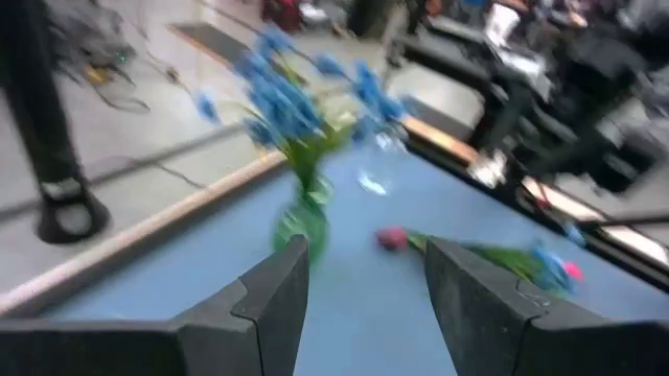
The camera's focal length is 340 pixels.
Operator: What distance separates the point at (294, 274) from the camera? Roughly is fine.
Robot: I'd estimate 82 millimeters.
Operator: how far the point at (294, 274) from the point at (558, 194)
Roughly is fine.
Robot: ~859 millimeters
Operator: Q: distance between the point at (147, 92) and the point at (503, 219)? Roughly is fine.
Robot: Approximately 2395 millimeters.
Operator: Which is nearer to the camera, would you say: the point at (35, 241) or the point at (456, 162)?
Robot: I'd say the point at (456, 162).
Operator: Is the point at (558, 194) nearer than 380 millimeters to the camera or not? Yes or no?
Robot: no
